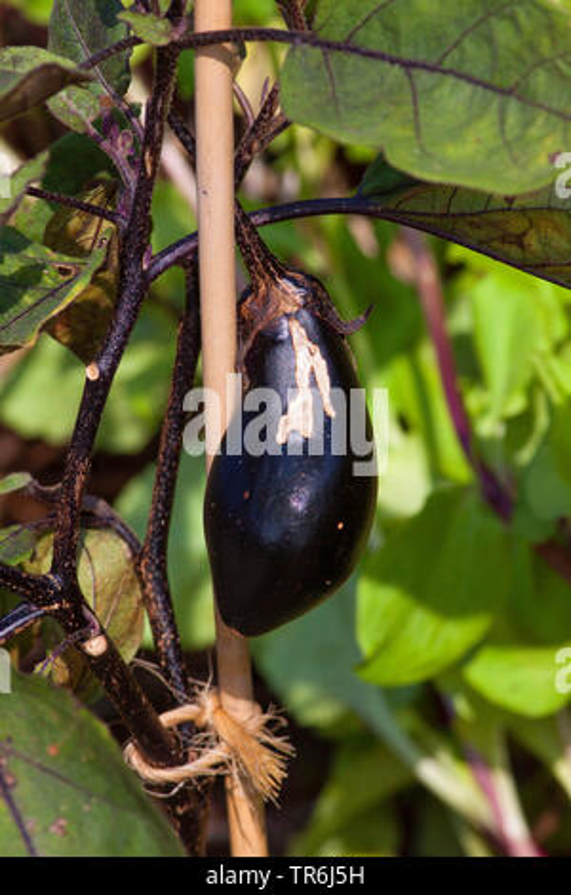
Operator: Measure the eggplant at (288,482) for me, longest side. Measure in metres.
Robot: 0.13 m
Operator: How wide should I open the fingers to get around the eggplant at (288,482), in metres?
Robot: 0.06 m
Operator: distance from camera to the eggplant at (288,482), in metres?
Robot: 0.61 m
